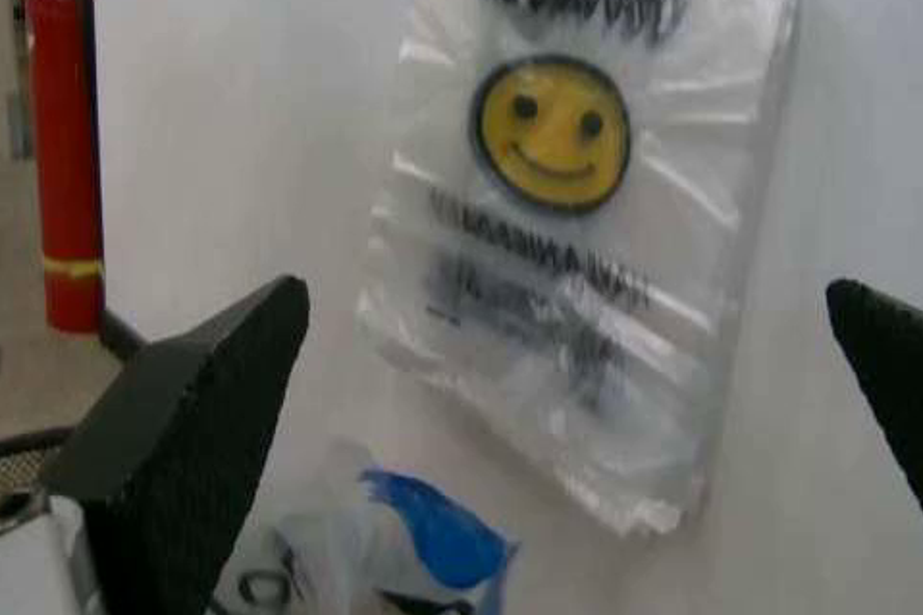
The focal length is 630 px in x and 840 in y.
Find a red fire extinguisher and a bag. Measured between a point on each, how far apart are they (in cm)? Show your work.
Red fire extinguisher: pixel (68, 172), depth: about 99.0 cm
Bag: pixel (569, 203), depth: about 48.0 cm
Offset across the image: about 74.8 cm
Depth offset = 99.0 - 48.0 = 51.0 cm
Distance = sqrt(offset across the image^2 + depth offset^2) = sqrt(74.8^2 + 51.0^2) = 90.5 cm
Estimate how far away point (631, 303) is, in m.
0.45
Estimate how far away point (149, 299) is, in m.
0.93
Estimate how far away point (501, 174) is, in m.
0.50
